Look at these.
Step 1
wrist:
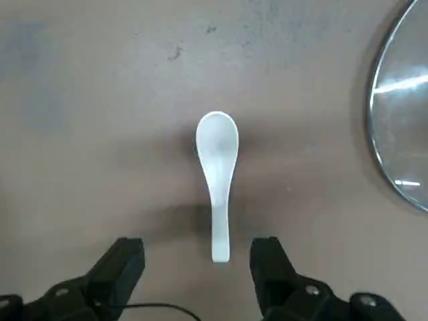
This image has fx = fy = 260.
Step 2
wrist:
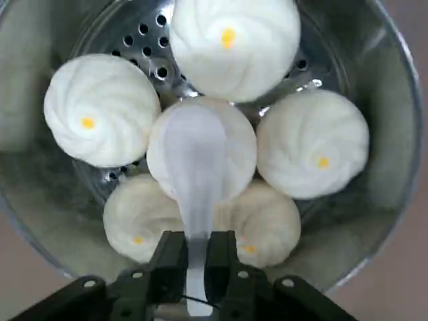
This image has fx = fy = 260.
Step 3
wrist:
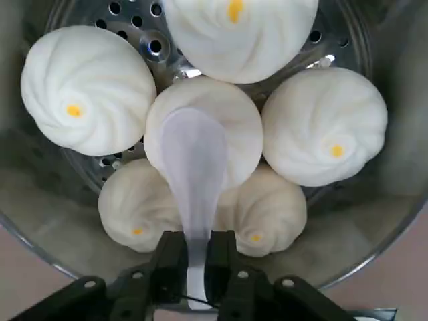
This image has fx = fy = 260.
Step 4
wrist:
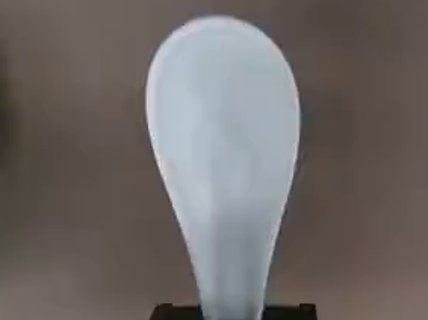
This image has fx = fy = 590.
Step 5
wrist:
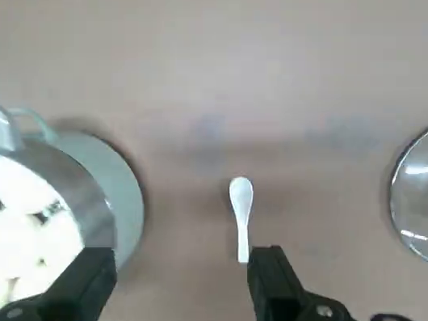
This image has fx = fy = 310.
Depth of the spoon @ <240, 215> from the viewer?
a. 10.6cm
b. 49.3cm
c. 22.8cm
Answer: b
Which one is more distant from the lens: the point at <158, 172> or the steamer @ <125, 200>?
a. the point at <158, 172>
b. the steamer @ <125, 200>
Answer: a
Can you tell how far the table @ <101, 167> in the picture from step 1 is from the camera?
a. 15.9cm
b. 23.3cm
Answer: b
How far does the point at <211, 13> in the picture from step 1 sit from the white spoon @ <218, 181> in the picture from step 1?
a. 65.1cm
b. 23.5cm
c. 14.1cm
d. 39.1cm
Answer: c
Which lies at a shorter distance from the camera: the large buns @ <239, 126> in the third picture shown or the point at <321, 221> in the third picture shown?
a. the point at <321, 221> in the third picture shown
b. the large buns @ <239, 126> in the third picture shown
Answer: b
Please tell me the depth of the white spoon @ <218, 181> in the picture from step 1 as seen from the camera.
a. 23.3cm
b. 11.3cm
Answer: a
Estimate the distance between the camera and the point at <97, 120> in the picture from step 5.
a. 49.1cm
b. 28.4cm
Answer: a
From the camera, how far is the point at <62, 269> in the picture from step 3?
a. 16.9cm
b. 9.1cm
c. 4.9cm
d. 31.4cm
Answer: a
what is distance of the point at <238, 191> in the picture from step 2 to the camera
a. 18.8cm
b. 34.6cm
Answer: a
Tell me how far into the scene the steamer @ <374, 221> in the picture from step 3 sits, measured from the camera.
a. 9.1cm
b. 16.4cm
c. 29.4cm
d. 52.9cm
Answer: b
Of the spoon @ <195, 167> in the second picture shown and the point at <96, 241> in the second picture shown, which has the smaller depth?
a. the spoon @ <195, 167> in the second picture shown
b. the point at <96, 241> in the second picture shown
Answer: a
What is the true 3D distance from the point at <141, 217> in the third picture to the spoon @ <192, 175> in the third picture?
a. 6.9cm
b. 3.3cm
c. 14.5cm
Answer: a
